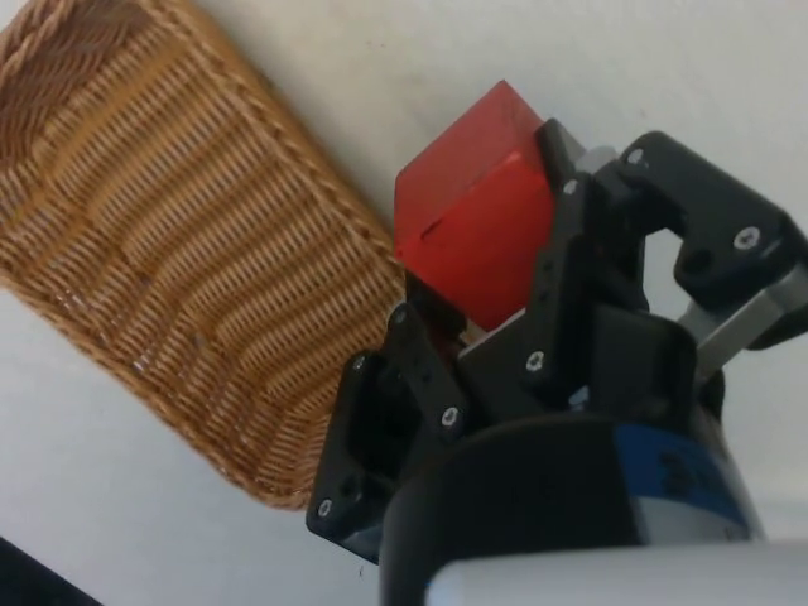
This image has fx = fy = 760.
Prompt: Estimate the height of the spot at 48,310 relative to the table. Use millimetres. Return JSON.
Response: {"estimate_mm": 58}

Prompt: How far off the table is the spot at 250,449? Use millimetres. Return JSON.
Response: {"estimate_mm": 46}

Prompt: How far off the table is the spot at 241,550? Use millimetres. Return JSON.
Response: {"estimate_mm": 0}

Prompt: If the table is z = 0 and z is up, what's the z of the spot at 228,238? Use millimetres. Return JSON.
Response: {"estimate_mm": 15}

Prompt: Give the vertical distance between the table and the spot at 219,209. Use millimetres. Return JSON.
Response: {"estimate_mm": 15}

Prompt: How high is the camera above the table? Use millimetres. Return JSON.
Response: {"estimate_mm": 379}

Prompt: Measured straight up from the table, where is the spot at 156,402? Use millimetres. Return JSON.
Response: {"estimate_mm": 61}

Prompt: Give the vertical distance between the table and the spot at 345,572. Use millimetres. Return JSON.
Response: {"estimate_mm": 0}

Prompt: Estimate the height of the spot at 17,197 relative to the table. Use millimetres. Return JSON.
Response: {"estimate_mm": 24}

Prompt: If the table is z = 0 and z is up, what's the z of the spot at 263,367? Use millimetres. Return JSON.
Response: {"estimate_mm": 16}

